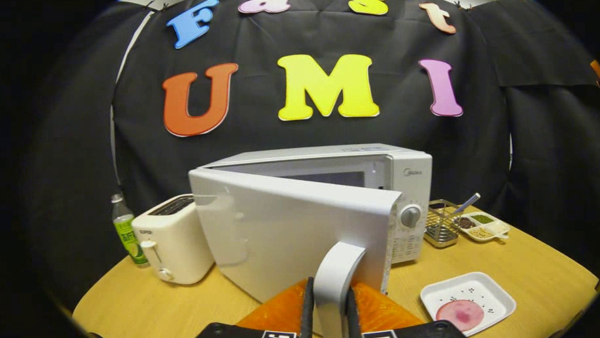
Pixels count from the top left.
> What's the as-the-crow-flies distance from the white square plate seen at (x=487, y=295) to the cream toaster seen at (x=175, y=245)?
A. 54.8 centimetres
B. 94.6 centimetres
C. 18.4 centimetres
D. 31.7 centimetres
A. 54.8 centimetres
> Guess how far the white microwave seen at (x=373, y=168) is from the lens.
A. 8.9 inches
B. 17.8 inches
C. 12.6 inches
C. 12.6 inches
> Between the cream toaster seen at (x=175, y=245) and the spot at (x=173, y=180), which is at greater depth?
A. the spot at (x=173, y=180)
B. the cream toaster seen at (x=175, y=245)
A. the spot at (x=173, y=180)
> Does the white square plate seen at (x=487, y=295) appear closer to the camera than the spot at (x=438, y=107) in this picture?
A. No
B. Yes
B. Yes
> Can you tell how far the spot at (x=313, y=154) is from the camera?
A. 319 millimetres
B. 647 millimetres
A. 319 millimetres
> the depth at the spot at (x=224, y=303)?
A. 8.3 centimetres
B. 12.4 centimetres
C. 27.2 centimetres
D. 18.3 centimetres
C. 27.2 centimetres
